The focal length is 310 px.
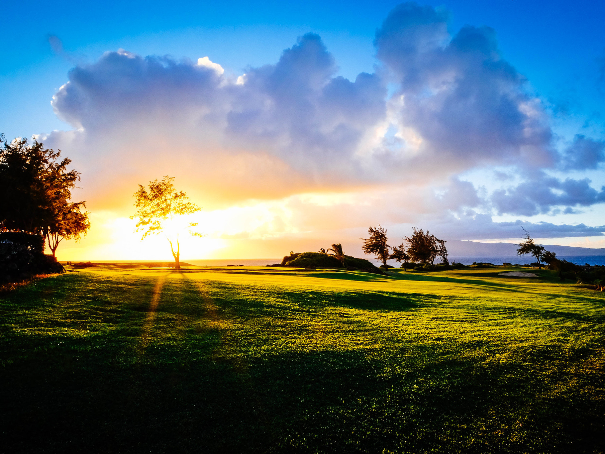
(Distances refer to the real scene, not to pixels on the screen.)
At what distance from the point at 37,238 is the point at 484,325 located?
25.6 m

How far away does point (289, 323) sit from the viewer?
480 inches

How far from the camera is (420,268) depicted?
2716 inches

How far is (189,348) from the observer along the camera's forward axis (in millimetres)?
8748

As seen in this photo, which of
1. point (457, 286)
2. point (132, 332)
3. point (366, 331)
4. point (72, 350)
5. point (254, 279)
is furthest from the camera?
point (457, 286)

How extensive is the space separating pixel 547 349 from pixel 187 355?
11391 millimetres

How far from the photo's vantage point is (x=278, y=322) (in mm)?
12124

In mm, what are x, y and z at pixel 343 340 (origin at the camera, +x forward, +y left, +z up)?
(10591, -1343, -3818)

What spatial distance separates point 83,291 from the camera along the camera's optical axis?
1326cm

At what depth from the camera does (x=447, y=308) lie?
18.1m

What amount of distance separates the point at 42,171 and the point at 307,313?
3885cm

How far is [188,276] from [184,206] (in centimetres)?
2309

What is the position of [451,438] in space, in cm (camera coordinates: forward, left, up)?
(583, -269, -385)

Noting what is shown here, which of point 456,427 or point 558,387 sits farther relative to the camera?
point 558,387

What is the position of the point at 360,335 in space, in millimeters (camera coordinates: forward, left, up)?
(11404, -2064, -3898)

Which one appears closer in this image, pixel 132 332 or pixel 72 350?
pixel 72 350

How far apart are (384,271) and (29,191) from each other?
5387 cm

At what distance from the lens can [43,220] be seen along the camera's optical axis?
117 ft

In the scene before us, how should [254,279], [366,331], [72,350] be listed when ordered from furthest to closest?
[254,279] > [366,331] > [72,350]

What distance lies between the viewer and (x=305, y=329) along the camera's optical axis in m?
11.6

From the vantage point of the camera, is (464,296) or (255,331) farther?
(464,296)

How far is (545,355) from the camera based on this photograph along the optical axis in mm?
10136

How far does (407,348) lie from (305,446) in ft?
18.8
